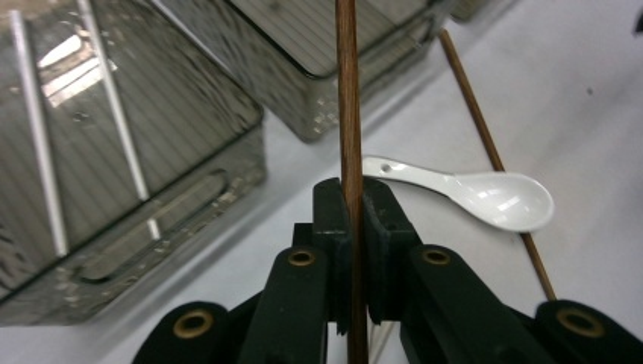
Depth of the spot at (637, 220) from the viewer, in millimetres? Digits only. 252
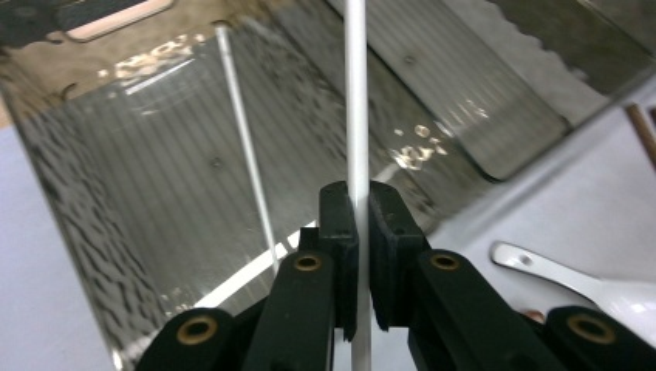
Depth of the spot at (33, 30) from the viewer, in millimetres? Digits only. 233
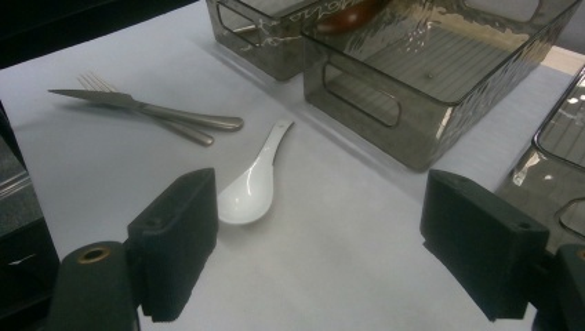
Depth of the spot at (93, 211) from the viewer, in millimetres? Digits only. 252
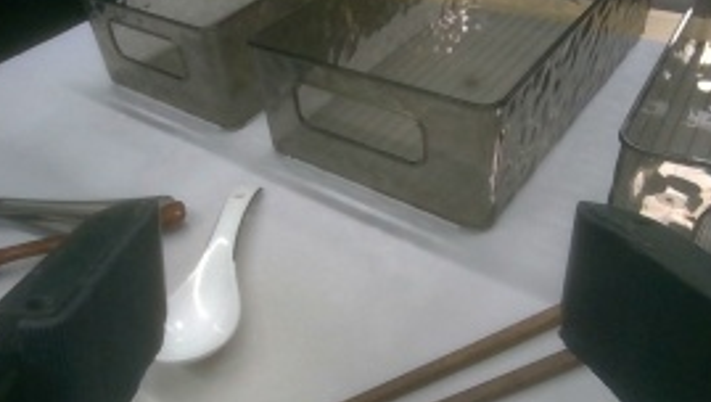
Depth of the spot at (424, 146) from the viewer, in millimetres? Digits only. 282
